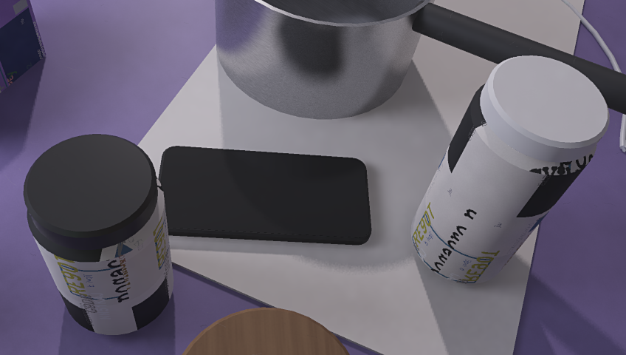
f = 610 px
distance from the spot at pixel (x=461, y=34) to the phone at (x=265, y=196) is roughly 17.1 cm
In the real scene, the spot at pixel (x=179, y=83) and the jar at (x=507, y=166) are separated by 27.7 cm, point to point.
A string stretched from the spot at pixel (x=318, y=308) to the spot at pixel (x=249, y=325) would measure 13.1 cm.
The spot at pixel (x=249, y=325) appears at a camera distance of 26.0 cm.
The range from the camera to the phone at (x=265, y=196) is 42.0 cm.
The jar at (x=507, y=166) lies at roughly 30.8 cm from the camera.
